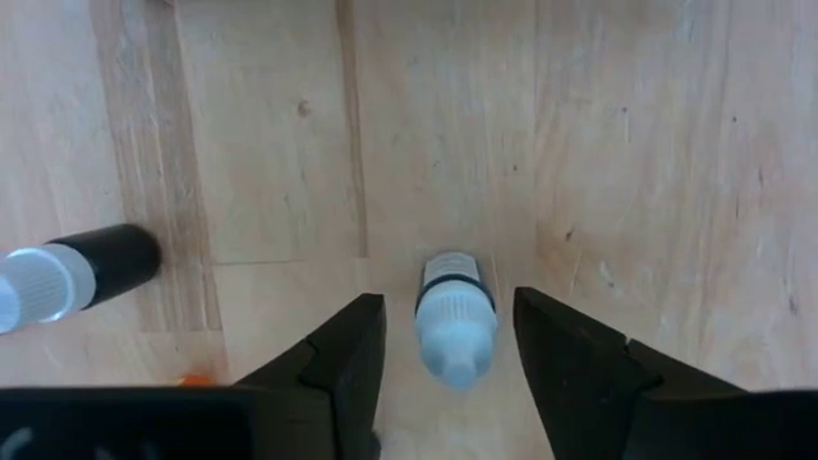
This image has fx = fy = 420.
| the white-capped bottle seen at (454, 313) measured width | 1.8 centimeters. |
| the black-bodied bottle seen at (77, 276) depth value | 9.4 centimeters. |
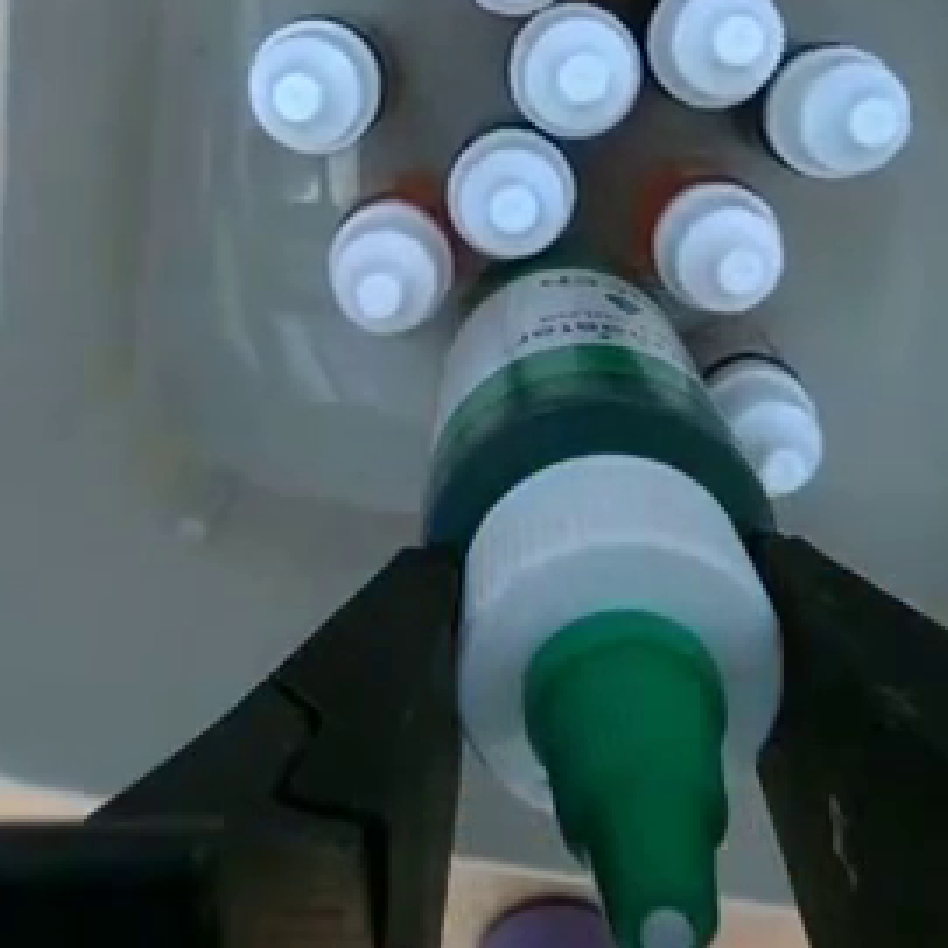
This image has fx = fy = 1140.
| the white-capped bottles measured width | 1.8 centimeters. |
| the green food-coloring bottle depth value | 9.6 centimeters. |
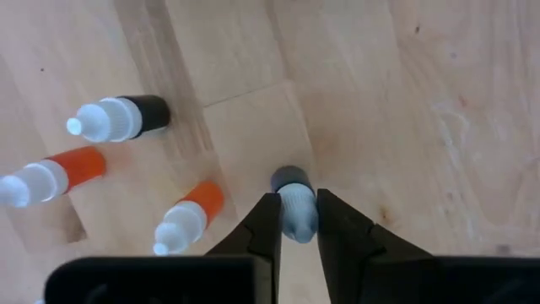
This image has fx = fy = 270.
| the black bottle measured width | 1.7 centimeters. |
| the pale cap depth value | 10.0 centimeters. |
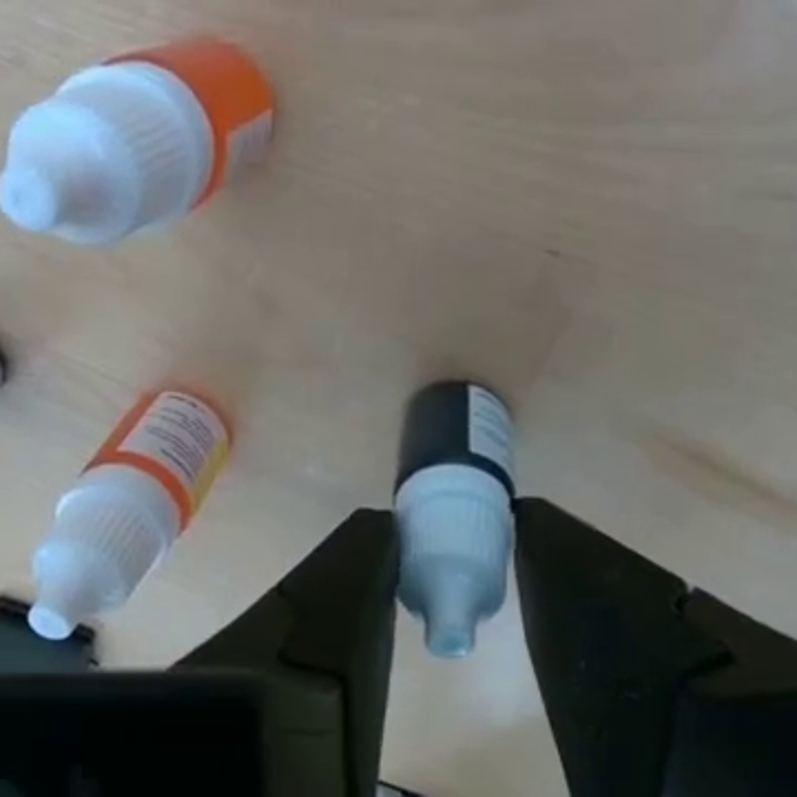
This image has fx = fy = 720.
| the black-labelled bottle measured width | 1.5 centimeters. |
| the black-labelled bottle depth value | 10.6 centimeters. |
